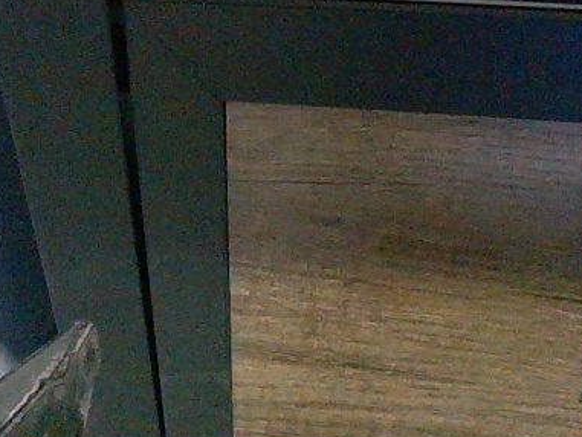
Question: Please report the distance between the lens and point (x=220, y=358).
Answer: 23.1 cm.

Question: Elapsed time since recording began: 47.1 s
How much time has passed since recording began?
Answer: 47.1 seconds

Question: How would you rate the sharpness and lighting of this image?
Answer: The image is dim, grainy and somewhat blurry.

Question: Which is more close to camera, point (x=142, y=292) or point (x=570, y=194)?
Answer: Point (x=570, y=194).

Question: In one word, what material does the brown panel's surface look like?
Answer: Wood

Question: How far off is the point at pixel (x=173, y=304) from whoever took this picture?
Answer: 21.8 cm.

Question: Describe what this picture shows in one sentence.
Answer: A close-up of a dark-framed piece of furniture with a brown wood-grain panel, with part of a worn, pointed object showing at the lower left.

